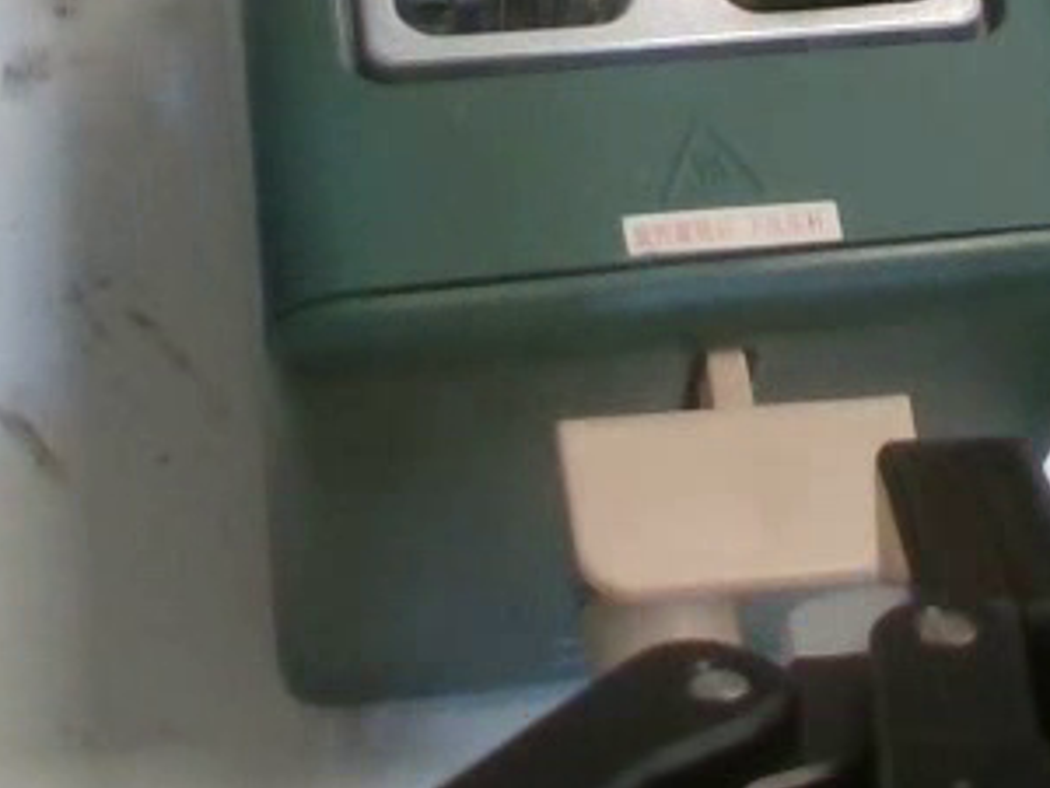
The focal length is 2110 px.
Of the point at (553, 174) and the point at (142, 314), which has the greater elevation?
The point at (553, 174).
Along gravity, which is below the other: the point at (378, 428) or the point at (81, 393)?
The point at (81, 393).
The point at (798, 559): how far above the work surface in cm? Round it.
15 centimetres.
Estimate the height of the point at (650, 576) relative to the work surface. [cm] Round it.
15 centimetres.
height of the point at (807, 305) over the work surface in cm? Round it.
15 centimetres.
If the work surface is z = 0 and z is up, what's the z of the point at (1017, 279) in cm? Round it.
15 centimetres.
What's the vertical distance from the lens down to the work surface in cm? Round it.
40 centimetres.
